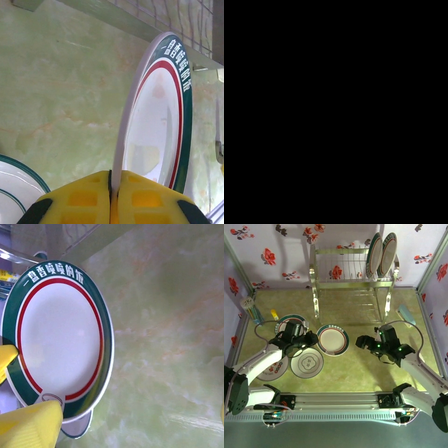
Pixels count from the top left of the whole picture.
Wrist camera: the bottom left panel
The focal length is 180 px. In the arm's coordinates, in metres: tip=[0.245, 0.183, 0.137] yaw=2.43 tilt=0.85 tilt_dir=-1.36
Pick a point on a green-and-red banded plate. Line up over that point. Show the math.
Green-and-red banded plate: pixel (58, 336)
Going straight down, the gripper lands at: (223, 374)
Offset right in the image ≈ -0.156 m
Offset up in the image ≈ 0.043 m
Image right, in the arm's axes = (cos(yaw), sin(yaw)) = (cos(2.43), sin(2.43)) = (-0.757, 0.653)
Image up, in the arm's axes = (-sin(yaw), cos(yaw)) = (-0.653, -0.757)
Move = offset right × image right + offset up × image up = -0.156 × (-0.757, 0.653) + 0.043 × (-0.653, -0.757) = (0.090, -0.134) m
New position = tip + move = (0.245, 0.183) + (0.090, -0.134) = (0.335, 0.049) m
Length of the move = √(0.090² + (-0.134)²) = 0.161 m
Already lined up (within 0.02 m)? 0.161 ≥ 0.02, so no
